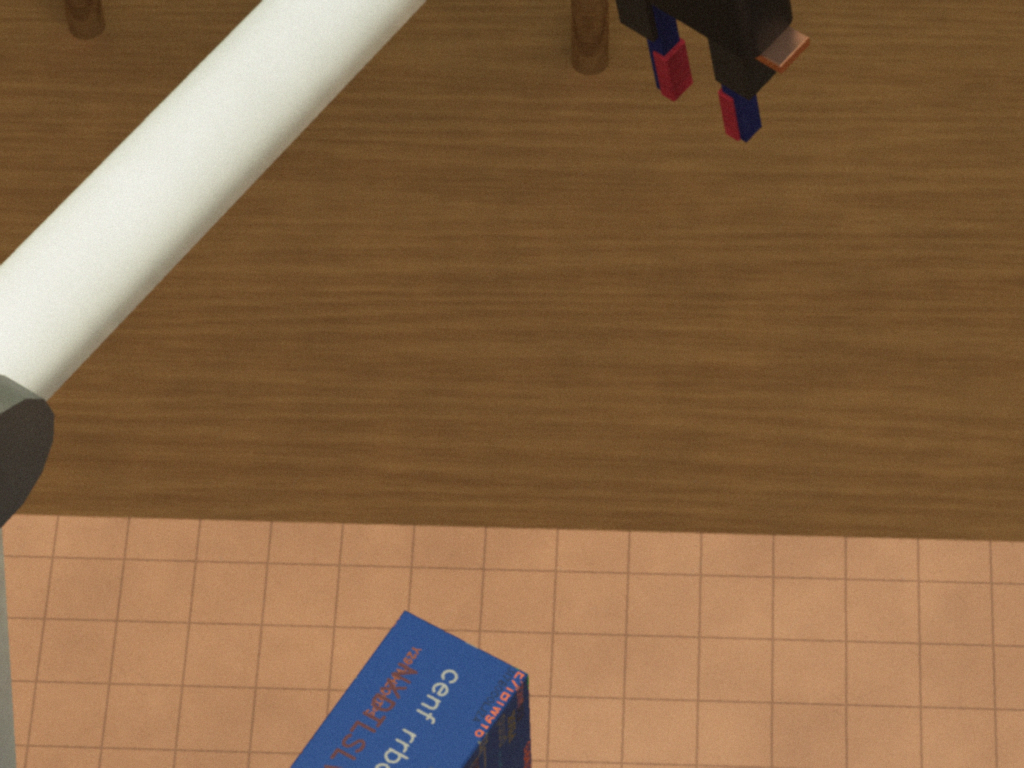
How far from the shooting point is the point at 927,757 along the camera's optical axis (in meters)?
1.68

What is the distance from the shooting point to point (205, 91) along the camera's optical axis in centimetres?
137.4

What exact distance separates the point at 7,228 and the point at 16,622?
1149 millimetres

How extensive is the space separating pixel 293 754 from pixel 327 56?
15.55 inches

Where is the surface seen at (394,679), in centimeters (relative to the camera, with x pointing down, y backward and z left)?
(11.0, -146.1, 4.4)

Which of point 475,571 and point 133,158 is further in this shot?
point 475,571

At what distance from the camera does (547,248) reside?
2.82 m

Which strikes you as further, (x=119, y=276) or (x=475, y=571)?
(x=475, y=571)

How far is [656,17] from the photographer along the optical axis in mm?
1731

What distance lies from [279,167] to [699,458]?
397 mm

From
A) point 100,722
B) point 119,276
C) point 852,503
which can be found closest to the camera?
point 119,276

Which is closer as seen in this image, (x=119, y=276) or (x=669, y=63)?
(x=119, y=276)

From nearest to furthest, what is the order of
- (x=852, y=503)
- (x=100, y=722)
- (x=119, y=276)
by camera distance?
(x=119, y=276), (x=100, y=722), (x=852, y=503)

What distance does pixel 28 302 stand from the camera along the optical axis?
1.31 meters

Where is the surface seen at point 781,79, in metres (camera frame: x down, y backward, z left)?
(-0.225, -2.906, -0.200)

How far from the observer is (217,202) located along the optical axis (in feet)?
4.48

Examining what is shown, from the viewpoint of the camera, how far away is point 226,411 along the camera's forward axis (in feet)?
9.01

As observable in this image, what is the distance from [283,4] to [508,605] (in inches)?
15.86

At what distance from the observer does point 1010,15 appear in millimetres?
2937

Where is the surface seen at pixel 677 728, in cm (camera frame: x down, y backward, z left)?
(14.8, -168.6, -7.1)

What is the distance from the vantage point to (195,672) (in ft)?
5.60

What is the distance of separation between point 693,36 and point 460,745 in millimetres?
1546

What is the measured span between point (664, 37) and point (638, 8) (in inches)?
0.97
